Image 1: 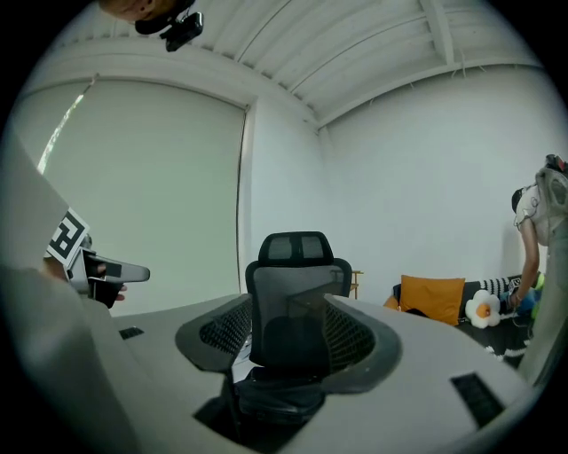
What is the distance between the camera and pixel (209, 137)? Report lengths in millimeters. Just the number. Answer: 936
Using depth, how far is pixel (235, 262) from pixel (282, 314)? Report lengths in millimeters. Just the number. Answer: 576
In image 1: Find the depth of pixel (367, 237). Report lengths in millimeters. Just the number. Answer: 1369
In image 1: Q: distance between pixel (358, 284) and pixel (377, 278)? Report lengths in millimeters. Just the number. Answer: 225
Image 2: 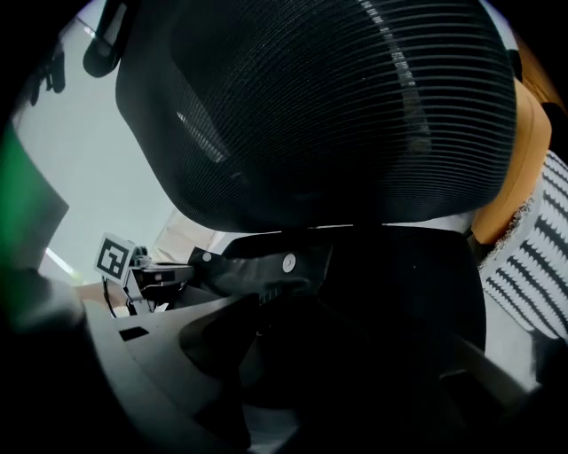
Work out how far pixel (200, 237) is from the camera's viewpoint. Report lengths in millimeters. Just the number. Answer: 688
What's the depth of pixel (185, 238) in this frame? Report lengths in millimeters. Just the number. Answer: 649
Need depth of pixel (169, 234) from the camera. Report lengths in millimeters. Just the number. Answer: 625
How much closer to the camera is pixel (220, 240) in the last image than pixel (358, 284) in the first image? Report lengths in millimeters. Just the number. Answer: 717
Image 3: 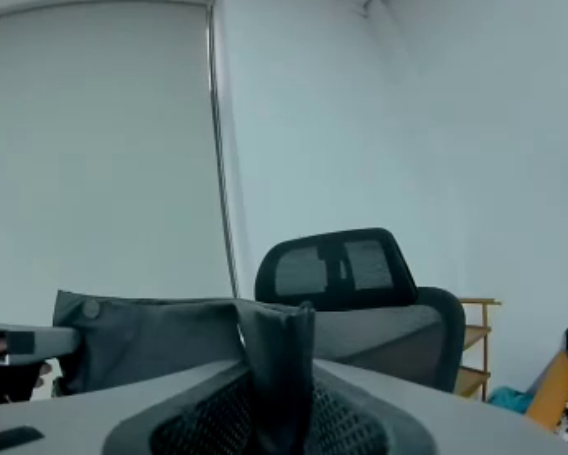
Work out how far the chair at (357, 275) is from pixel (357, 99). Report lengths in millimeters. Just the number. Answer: 1059
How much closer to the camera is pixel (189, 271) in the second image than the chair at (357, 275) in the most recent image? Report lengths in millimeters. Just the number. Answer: 333
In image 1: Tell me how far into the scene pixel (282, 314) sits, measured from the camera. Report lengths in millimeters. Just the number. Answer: 599
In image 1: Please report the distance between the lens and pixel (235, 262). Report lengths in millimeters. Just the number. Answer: 1006
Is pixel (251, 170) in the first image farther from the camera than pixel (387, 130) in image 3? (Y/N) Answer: N
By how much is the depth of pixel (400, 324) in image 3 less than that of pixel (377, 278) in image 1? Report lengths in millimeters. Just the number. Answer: 744
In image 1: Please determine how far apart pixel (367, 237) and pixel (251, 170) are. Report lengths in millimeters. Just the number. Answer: 1359
